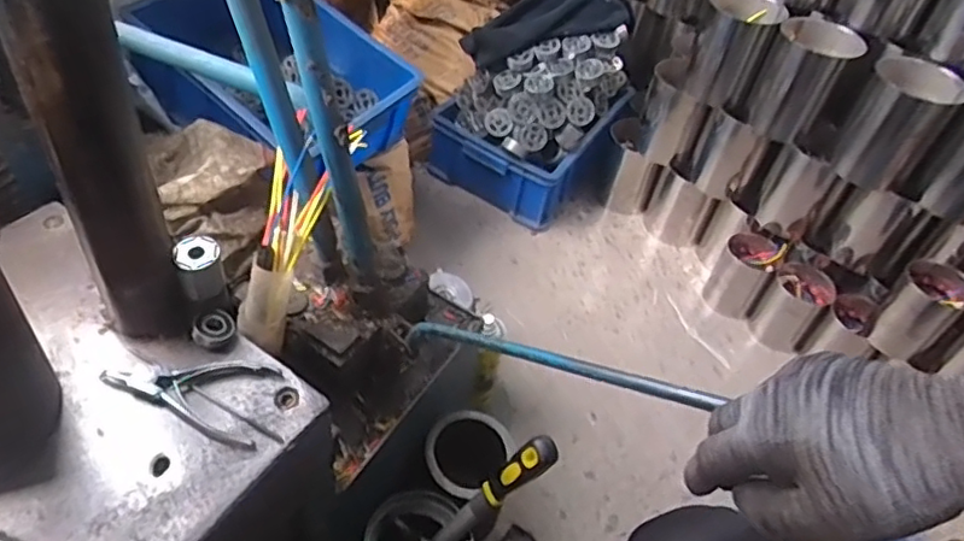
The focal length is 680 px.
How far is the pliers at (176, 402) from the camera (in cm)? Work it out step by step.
Edge pixels: (100, 378), (283, 378)
Physical span across the line of sight ≈ 14.6 cm
Span in pixels = 283 − 100 = 183 px
Depth = focal length × physical span ÷ span in pixels = 680 × 14.6 ÷ 183 = 54.3 cm
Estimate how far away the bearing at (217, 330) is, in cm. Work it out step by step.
Edge pixels: (191, 330), (237, 330)
Physical span across the line of sight ≈ 4.0 cm
Span in pixels = 237 − 191 = 46 px
Depth = focal length × physical span ÷ span in pixels = 680 × 4.0 ÷ 46 = 59.1 cm
